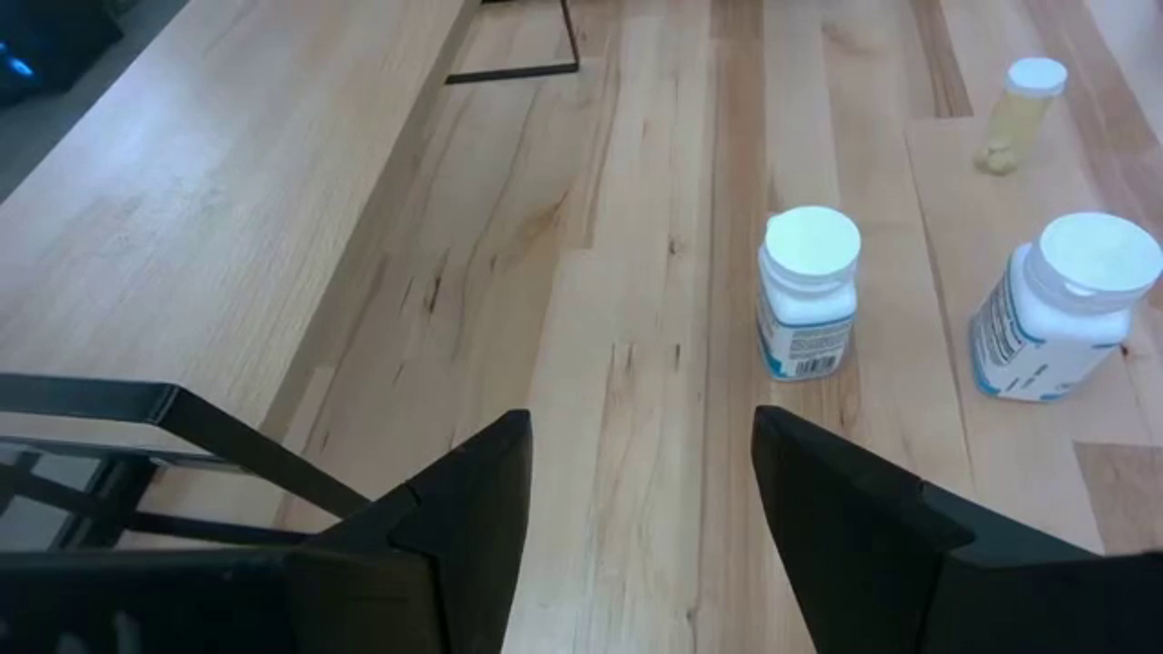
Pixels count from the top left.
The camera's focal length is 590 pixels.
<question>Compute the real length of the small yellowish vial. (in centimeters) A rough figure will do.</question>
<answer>About 6cm.</answer>
